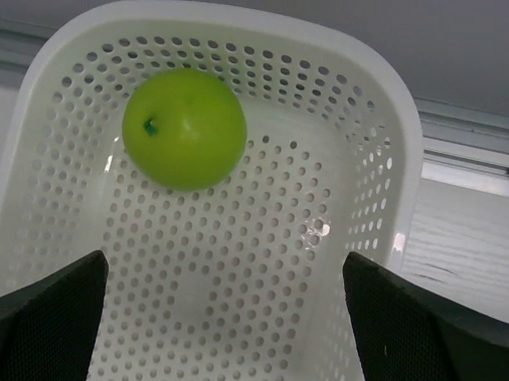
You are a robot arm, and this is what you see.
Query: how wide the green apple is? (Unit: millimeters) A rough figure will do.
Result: 80
